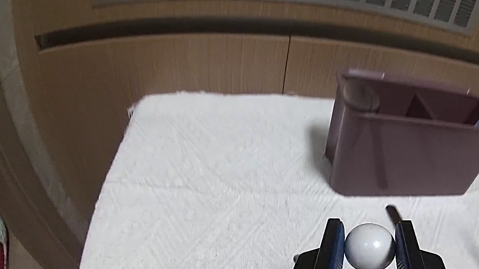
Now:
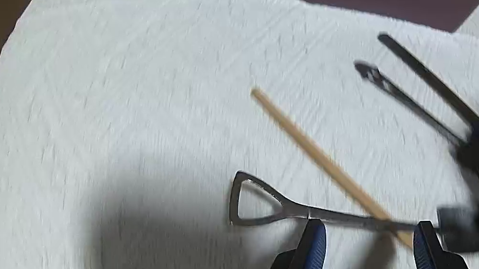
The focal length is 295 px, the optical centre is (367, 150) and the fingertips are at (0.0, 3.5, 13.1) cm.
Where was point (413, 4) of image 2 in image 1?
[426, 184]
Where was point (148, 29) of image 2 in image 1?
[229, 226]
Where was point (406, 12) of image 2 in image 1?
[421, 190]
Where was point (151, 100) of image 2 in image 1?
out of view
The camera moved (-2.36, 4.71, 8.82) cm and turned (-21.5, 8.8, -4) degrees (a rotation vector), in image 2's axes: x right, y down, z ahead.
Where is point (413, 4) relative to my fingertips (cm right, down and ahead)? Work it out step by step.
Same point in image 1: (426, 184)
Lens distortion: too large to triangulate
Estimated depth ≈ 23.4 cm
Right of the camera ≈ 4.0 cm
Down from the camera ≈ -12.8 cm
From the fingertips = (right, down, depth) − fingertips = (4.0, -12.8, 23.4) − (0.0, 3.5, 13.1) = (4.0, -16.3, 10.3) cm
Would closing now pinch that exact spot? no
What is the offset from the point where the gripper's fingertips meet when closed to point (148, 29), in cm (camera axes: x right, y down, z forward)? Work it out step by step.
Same point in image 1: (229, 226)
Lens distortion: too large to triangulate
Estimated depth ≈ 13.6 cm
Right of the camera ≈ -13.9 cm
Down from the camera ≈ -7.7 cm
From the fingertips = (right, down, depth) − fingertips = (-13.9, -7.7, 13.6) − (0.0, 3.5, 13.1) = (-13.9, -11.2, 0.5) cm
Would closing now pinch that exact spot? no
